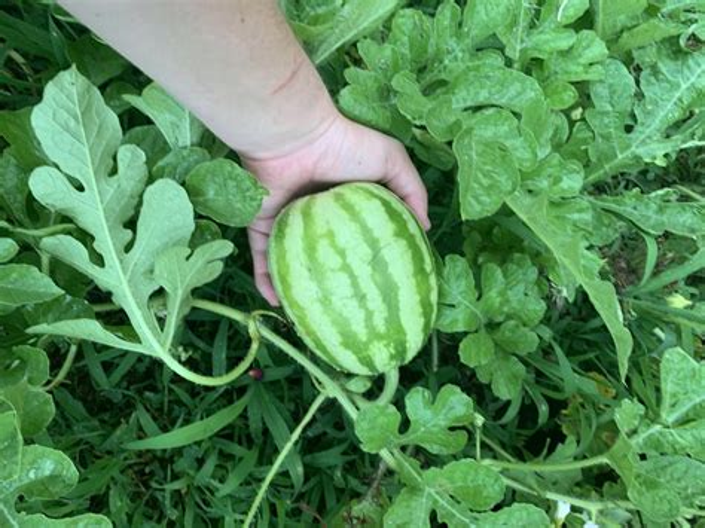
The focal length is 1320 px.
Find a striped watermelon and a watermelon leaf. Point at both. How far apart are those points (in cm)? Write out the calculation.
Striped watermelon: at (354, 277), depth ≈ 81.3 cm
Watermelon leaf: at (421, 420), depth ≈ 83.6 cm
Offset in the image plane ≈ 10.0 cm
Depth offset = 83.6 − 81.3 = 2.3 cm
Distance = √(offset in the image plane² + depth offset²) = √(10.0² + 2.3²) = 10.3 cm
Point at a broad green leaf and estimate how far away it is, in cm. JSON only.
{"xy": [104, 207], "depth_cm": 80.3}
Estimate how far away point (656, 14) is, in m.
0.892
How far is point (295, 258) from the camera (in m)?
0.823
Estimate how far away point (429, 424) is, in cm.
83.6
